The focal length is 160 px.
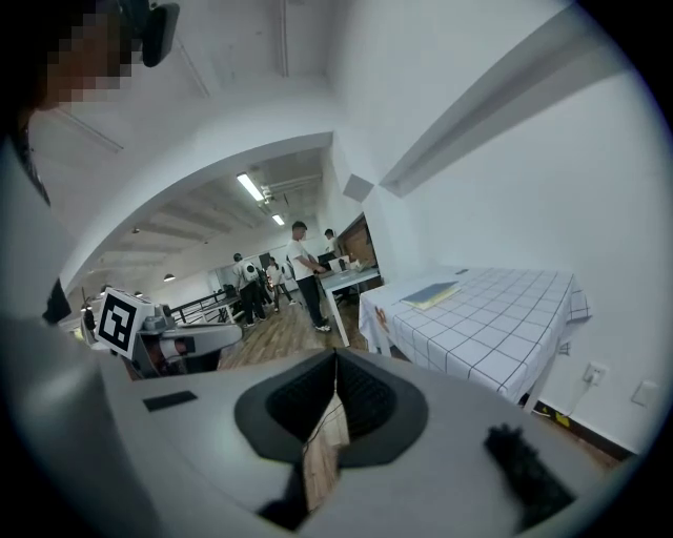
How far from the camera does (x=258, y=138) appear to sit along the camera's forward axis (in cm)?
110.2

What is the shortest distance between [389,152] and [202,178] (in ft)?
5.616

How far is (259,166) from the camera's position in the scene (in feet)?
8.387

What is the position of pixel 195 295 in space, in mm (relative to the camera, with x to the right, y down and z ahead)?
(-4932, 916, 4297)

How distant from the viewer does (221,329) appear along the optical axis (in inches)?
6.42

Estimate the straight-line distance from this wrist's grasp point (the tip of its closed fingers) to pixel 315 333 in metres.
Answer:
2.413

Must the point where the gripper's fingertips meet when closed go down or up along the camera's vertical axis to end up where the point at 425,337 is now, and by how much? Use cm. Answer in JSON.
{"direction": "down", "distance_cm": 12.3}

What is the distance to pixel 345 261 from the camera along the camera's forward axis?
2512mm

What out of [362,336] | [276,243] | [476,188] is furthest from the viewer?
[276,243]

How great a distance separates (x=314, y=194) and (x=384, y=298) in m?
4.581

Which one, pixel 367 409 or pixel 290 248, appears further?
pixel 290 248

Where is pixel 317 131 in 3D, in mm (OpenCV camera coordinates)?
(-202, -1256, 1177)

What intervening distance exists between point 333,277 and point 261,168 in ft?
8.616

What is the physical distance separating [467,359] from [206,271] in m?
6.504

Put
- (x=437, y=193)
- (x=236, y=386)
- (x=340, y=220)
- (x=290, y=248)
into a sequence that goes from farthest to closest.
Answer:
(x=340, y=220), (x=290, y=248), (x=437, y=193), (x=236, y=386)

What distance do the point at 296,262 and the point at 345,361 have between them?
7.912ft

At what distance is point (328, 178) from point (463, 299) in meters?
2.941

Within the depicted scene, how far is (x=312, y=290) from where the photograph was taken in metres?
2.416

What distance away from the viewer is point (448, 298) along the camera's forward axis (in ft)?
1.661

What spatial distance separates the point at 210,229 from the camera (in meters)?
4.299

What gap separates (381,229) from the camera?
1.322 m

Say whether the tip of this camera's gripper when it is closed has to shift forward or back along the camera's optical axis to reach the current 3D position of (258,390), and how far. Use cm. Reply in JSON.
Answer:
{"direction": "back", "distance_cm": 5.8}

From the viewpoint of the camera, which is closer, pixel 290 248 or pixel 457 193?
pixel 457 193

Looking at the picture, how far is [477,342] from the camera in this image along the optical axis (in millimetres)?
262

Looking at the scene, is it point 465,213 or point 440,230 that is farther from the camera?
point 440,230

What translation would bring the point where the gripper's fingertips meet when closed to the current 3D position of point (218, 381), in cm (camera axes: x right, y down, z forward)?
(-4.4, -0.5, -5.8)

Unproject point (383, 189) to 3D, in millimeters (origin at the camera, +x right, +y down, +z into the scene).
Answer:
(356, -642, 1179)
